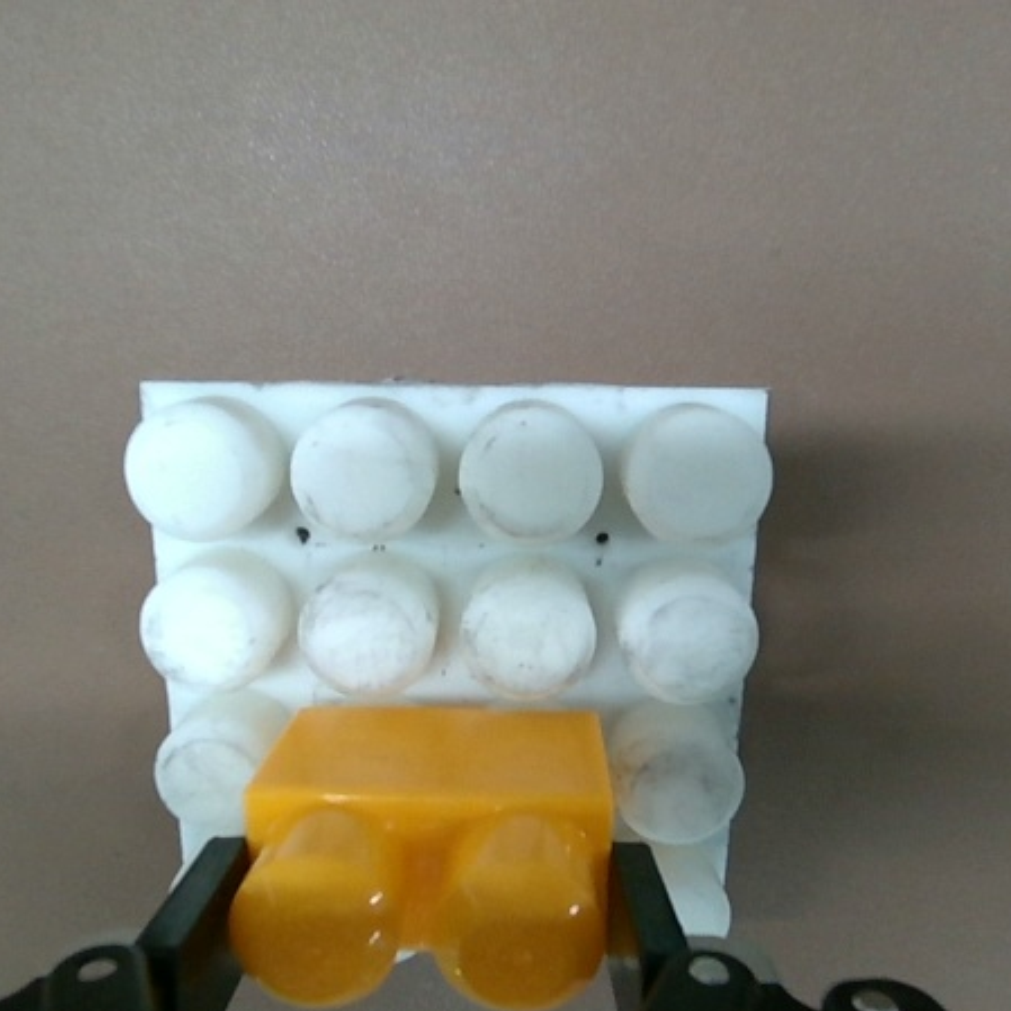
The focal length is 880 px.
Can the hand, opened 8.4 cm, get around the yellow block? Yep
